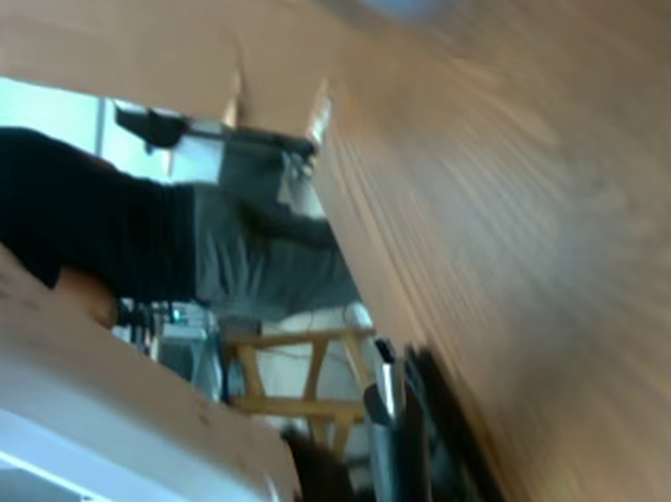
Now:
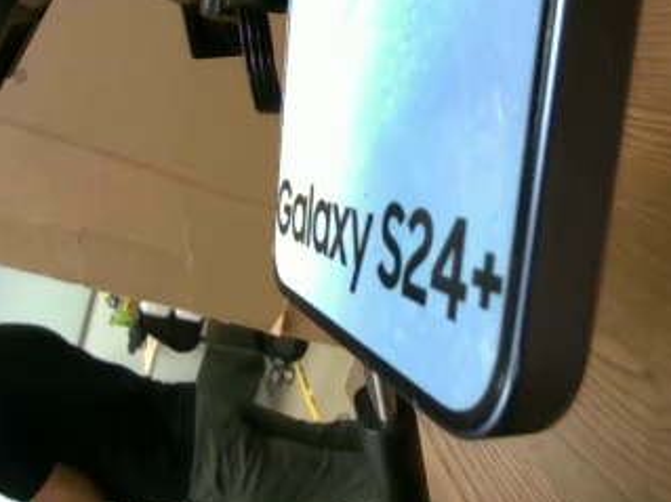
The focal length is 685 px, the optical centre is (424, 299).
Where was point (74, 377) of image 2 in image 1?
[69, 178]
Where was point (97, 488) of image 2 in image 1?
[106, 287]
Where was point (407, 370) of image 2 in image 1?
moved
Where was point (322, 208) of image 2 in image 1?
moved
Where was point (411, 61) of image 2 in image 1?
out of view
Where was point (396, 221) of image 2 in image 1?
moved
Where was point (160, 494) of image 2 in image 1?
[168, 293]
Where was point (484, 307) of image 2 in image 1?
moved
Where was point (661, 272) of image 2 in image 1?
[589, 33]
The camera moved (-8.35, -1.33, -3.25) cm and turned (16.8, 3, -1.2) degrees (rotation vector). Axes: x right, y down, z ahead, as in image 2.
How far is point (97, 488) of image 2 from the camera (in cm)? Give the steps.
Match in image 1: (106, 287)
Lens distortion: small
With the camera's turn undone = (106, 287) rotated by (-16.8, -3, 1.2) degrees = (46, 488)
Disparity in x = 46 - 97 = -51 px
Pixels from centre = 46 - 424 = -378 px
Depth = (focal length × move right - pixels from centre × move ahead) / disparity = (685 × (-8.35) - (-378) × (-3.25)) / (-51) = (-5719.75 - 1228.5) / (-51) = -6948.25 / (-51) = 136.2 cm
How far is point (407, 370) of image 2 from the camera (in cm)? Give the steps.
Match in image 1: it moved, so can't triangulate
Depth ≈ 6.5 cm
